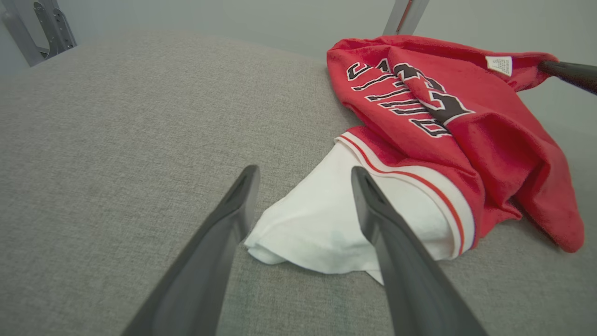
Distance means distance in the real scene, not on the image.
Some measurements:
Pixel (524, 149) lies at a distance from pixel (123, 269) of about 276 millimeters.
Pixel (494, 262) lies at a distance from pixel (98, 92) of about 370 millimeters.
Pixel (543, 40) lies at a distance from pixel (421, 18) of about 335 millimeters.
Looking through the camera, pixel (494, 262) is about 160 millimeters away.
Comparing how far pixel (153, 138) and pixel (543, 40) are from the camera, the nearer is pixel (153, 138).
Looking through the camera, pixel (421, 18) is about 572 millimeters away.
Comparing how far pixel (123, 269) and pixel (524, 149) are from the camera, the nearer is pixel (123, 269).
